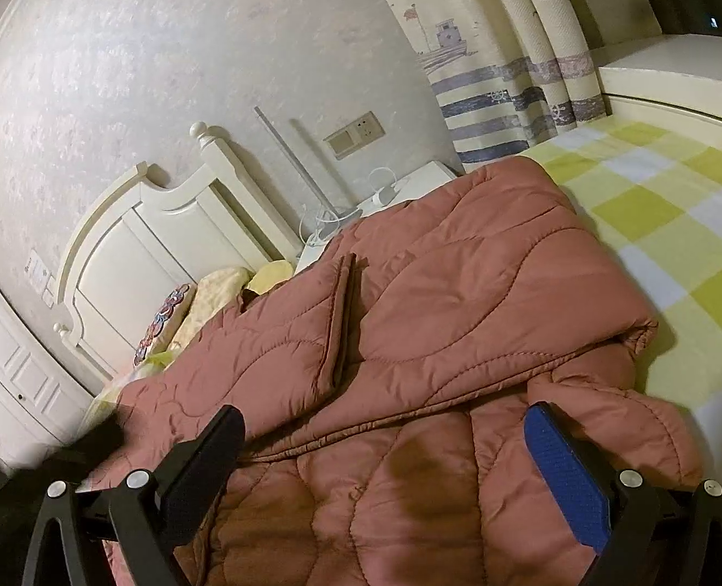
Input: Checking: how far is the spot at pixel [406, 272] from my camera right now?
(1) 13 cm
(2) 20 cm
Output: 2
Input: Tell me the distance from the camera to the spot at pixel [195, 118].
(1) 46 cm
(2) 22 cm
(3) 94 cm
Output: 3
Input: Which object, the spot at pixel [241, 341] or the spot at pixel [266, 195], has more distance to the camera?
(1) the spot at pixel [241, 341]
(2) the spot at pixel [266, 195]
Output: 2
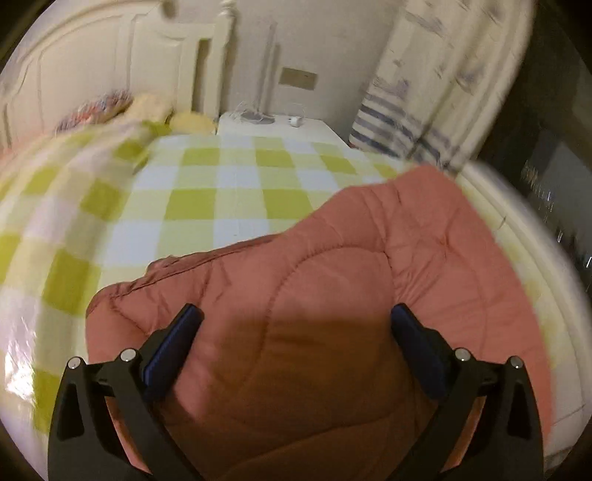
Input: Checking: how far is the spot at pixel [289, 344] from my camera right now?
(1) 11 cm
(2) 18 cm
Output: 1
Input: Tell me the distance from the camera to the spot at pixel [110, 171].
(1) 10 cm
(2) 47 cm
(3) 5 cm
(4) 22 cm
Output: 4
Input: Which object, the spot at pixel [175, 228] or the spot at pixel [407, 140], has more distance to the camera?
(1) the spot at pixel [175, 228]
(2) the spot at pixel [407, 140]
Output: 2
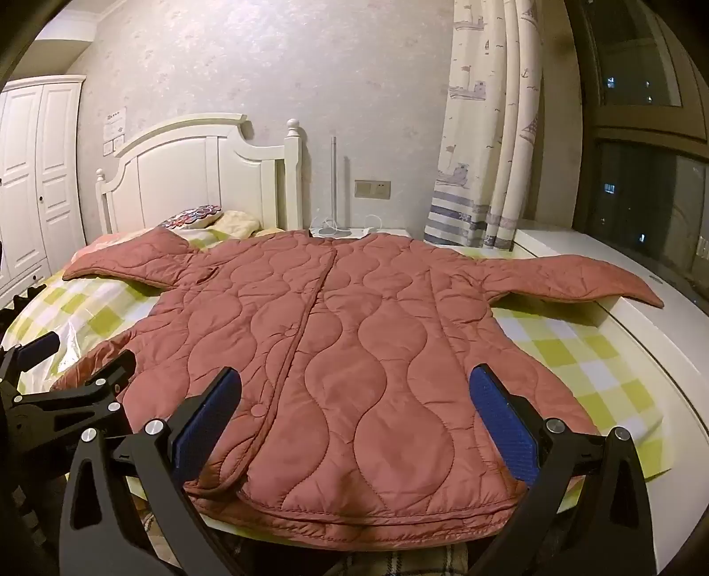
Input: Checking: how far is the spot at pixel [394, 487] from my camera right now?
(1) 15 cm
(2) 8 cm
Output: 1
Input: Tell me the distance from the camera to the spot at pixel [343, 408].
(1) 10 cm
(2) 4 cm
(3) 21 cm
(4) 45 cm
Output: 3
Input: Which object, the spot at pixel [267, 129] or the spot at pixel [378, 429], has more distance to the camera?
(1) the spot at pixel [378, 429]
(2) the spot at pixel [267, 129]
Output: 2
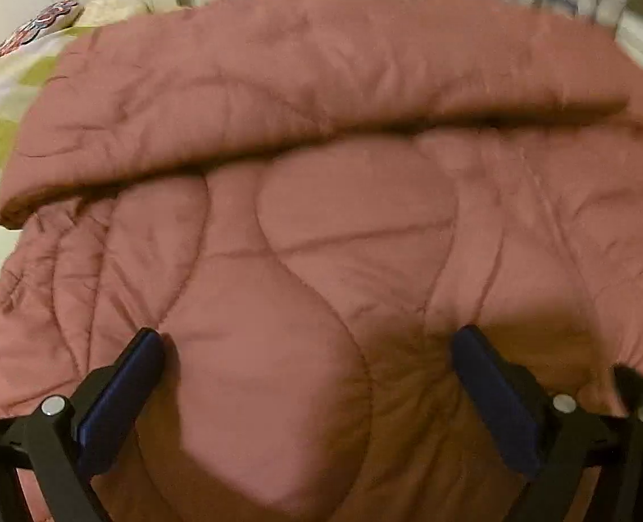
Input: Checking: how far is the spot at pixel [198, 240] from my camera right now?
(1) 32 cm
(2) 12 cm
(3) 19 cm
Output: 2
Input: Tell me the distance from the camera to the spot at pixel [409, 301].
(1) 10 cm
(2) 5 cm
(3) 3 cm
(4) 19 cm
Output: 1
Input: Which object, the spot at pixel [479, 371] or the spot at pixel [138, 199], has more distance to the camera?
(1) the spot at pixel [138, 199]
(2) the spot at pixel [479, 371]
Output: 1
